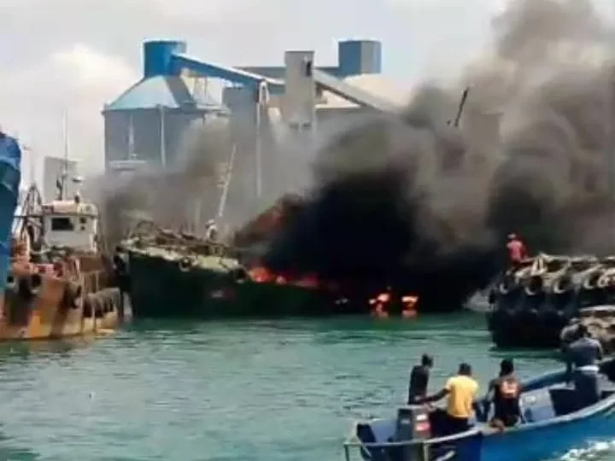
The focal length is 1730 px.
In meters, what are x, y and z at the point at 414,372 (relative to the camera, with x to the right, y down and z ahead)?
(2.08, 2.76, 33.47)

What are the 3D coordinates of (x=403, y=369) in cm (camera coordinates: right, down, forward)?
(325, 470, 5847)

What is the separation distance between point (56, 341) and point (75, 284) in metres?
2.65

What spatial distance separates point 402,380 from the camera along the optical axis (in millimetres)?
54625

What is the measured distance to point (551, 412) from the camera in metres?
37.5

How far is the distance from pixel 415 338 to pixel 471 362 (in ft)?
48.2

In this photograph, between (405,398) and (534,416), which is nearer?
(534,416)

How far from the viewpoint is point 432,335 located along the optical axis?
76938mm

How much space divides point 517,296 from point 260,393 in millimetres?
17539

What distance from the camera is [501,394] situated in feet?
110

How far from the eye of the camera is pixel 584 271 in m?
66.8

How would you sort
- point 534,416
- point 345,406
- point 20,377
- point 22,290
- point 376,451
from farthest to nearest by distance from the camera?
point 22,290 → point 20,377 → point 345,406 → point 534,416 → point 376,451

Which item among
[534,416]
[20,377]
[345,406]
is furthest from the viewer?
[20,377]

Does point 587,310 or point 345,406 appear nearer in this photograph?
point 345,406

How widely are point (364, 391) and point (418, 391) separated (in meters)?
18.0

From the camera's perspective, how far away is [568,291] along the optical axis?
2534 inches

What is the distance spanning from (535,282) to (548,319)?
201 centimetres

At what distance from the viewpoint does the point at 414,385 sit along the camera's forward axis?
110 feet

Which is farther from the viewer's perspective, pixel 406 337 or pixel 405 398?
pixel 406 337

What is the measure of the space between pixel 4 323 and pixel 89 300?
9.54m

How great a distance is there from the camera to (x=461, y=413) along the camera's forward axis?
32594mm

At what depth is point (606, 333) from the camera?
5403cm

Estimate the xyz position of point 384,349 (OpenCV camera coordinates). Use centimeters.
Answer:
(305, 470, 6806)
